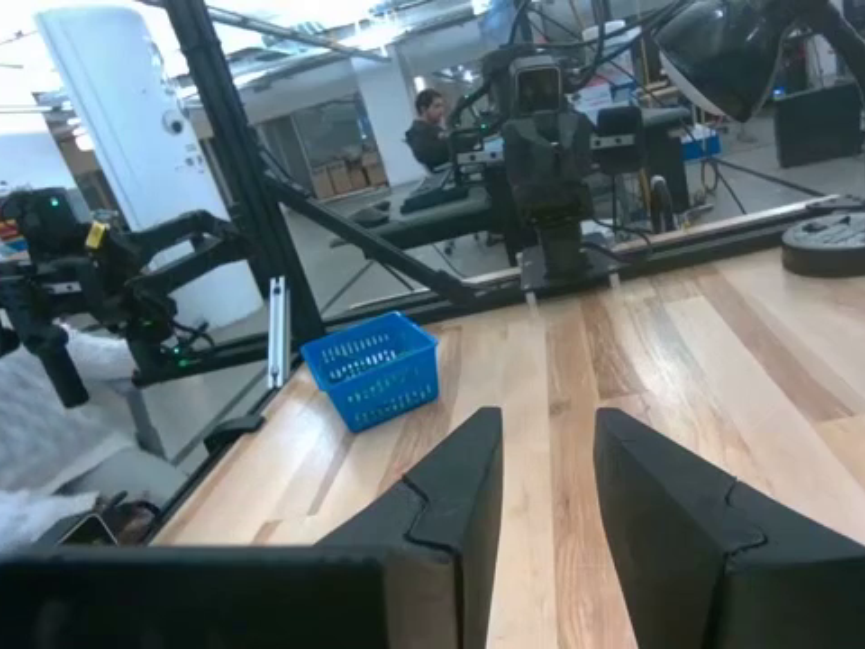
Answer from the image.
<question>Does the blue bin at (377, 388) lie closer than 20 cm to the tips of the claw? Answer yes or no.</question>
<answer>no</answer>
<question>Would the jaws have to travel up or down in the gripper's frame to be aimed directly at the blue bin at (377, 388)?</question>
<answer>down</answer>
